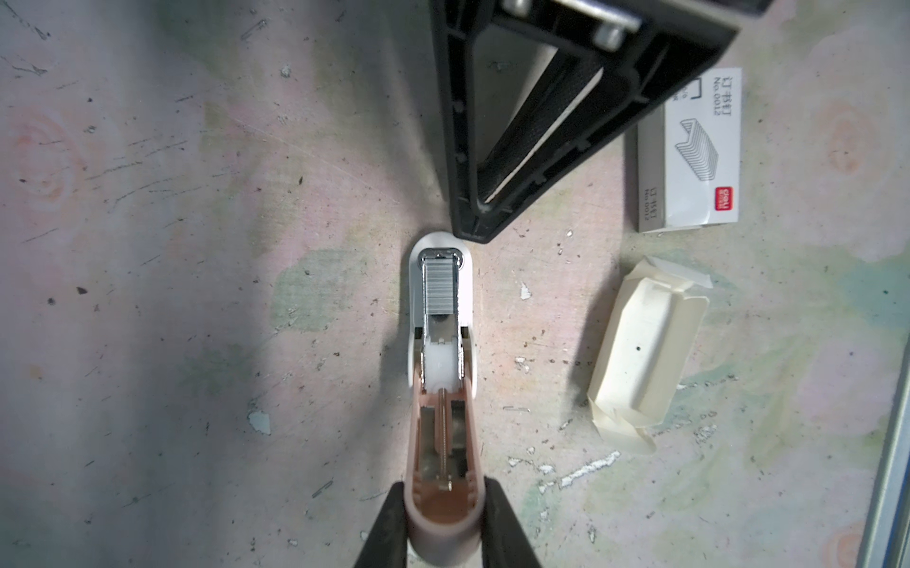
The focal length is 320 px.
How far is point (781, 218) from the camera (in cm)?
14.6
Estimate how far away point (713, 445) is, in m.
0.158
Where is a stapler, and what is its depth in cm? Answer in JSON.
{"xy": [441, 363], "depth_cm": 13.0}
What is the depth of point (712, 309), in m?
0.150
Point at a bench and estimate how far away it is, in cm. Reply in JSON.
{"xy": [197, 246], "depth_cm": 14.1}
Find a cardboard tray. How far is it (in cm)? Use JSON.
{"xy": [645, 354], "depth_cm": 14.9}
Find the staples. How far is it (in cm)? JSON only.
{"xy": [441, 288], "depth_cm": 13.4}
